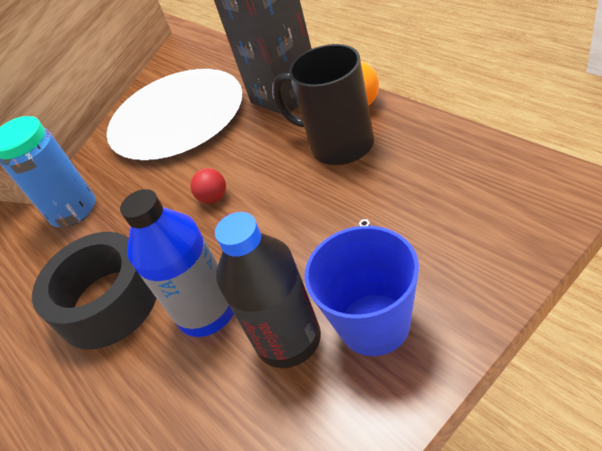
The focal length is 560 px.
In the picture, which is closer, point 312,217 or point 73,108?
point 312,217

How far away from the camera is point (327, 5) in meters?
2.63

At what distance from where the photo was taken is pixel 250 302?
1.328 ft

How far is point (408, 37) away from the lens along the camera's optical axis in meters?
2.29

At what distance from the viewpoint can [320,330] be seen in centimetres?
49.2

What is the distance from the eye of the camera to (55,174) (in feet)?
2.02

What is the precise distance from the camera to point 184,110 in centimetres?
77.2

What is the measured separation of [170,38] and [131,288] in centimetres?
56.1

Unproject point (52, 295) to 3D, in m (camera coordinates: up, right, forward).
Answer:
(-0.069, -0.242, 0.541)

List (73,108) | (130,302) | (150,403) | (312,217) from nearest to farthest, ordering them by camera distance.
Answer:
1. (150,403)
2. (130,302)
3. (312,217)
4. (73,108)

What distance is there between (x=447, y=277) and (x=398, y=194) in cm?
11.6

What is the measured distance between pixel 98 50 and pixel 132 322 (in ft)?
1.47

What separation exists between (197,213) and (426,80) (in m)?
1.64

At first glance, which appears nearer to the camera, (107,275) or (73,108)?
(107,275)

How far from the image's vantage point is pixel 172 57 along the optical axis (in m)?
0.89

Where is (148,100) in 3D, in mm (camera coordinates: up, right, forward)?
(180, -220, 802)

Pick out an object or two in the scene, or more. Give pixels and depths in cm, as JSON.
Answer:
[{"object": "mug", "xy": [330, 103], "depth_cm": 56.9}, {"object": "bottle", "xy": [265, 293], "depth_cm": 40.1}, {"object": "cup", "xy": [365, 286], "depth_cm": 49.5}]

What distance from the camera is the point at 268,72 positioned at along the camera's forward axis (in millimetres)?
674
